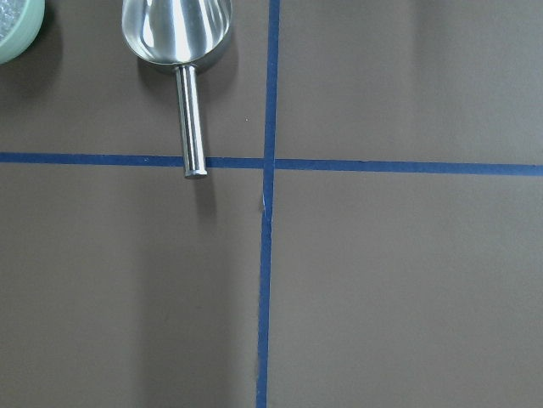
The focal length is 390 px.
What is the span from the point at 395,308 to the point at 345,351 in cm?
6.2

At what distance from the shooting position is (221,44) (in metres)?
0.339

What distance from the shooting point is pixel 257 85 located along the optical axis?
37.6 centimetres

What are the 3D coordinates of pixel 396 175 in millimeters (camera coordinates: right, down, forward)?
(117, -26, 371)

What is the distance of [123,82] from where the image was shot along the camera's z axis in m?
0.380

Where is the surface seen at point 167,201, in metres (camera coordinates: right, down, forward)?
(-0.101, -0.002, 0.377)

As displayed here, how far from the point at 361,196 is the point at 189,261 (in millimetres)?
175

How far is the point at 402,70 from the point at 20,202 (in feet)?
1.278

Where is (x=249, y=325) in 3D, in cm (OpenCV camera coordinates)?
(-2.2, 11.6, 37.3)

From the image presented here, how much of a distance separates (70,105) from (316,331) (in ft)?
1.056

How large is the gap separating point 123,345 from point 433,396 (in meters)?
0.298

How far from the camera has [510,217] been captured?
36.8cm

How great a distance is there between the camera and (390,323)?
369mm

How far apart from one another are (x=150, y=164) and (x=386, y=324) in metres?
0.271

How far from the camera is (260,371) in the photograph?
37.2 cm

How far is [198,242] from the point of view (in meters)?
0.376

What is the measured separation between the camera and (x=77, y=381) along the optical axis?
1.237 feet

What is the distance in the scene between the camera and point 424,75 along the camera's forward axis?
372 mm
